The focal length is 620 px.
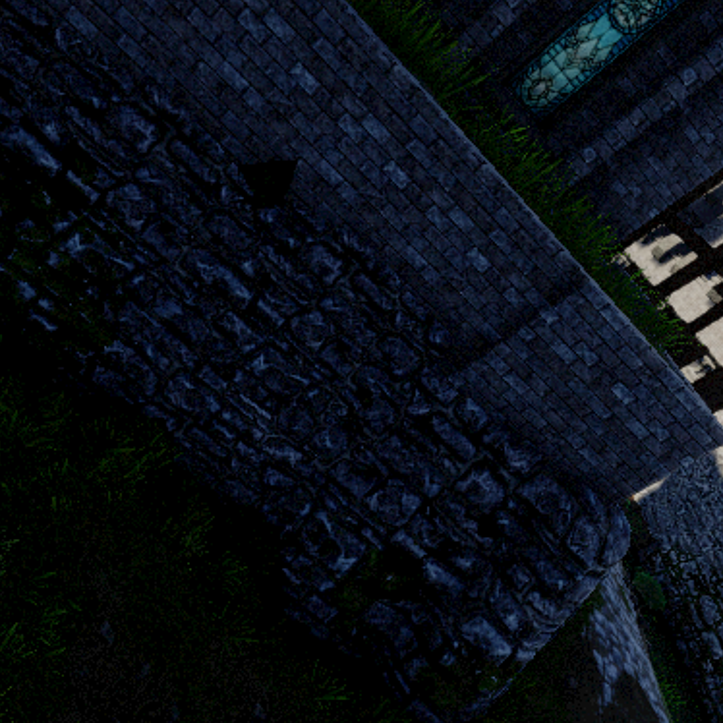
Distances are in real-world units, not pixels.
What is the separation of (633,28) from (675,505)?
27719 millimetres

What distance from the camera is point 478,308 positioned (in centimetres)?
802

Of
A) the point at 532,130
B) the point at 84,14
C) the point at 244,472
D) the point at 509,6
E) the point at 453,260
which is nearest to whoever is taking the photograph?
the point at 84,14

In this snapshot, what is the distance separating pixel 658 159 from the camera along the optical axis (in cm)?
1136

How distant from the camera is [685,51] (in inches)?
397

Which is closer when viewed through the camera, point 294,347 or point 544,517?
point 294,347

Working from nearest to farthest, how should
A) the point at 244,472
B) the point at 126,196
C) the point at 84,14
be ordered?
the point at 84,14, the point at 126,196, the point at 244,472

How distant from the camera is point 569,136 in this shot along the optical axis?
1093cm

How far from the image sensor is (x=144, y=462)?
8.21 m

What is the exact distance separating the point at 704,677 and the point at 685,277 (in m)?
19.8

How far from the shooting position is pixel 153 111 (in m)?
6.56

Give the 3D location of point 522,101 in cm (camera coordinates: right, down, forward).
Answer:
(290, -472, 1080)

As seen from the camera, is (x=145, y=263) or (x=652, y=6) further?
(x=652, y=6)

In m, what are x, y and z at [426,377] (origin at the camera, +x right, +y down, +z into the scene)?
(0.85, 0.18, 8.46)

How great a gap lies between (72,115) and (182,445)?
442cm

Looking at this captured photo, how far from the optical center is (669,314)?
62.5 ft

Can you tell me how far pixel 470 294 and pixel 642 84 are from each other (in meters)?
5.82

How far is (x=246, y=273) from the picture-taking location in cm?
752

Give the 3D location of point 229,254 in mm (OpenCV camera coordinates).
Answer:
(-1639, -1336, 7411)

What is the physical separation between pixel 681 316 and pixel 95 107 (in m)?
39.2

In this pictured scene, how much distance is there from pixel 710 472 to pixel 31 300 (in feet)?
108

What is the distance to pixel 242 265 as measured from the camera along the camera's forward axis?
7.48 meters

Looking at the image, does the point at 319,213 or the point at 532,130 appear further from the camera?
the point at 532,130
